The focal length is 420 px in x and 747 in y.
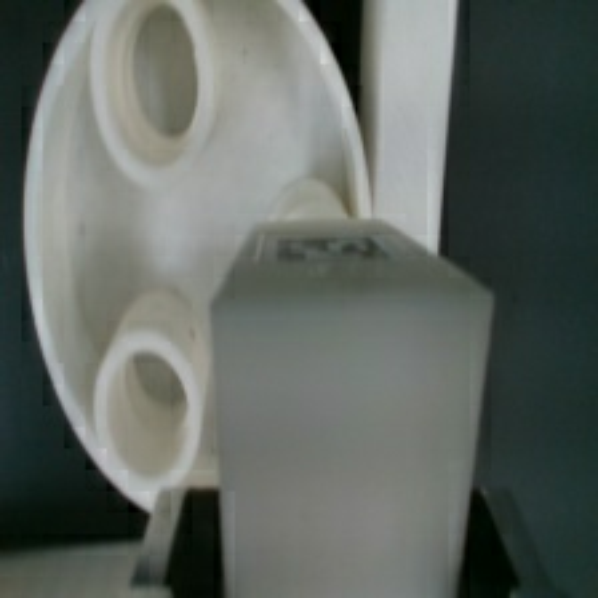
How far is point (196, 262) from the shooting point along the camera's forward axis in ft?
0.486

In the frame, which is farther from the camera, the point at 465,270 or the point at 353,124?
the point at 465,270

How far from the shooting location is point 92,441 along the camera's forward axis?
5.44 inches

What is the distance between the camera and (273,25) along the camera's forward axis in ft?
0.443

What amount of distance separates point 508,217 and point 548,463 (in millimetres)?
68

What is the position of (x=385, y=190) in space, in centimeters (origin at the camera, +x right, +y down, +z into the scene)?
(2.4, -1.7, 12.5)

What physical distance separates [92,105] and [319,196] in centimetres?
7.5

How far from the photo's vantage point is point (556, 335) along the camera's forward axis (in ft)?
0.566

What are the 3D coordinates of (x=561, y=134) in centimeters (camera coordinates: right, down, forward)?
(9.6, -3.3, 15.7)

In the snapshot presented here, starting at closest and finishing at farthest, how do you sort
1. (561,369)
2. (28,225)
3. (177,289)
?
(28,225) → (177,289) → (561,369)

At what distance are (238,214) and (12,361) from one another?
0.301 feet

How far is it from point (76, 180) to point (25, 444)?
0.223 feet

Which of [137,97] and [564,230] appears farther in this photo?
[564,230]

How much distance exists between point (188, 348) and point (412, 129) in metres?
0.082

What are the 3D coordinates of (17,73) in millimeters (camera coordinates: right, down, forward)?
(-94, -41, 139)

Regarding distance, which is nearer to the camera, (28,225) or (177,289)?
(28,225)

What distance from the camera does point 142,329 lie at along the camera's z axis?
134 mm

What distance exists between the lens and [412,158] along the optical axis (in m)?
0.124

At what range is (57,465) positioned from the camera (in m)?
0.166

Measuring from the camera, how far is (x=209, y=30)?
0.128 metres

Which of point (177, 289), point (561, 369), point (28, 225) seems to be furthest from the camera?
point (561, 369)

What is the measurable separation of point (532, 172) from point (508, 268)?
0.072ft

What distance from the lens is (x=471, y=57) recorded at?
14.9cm
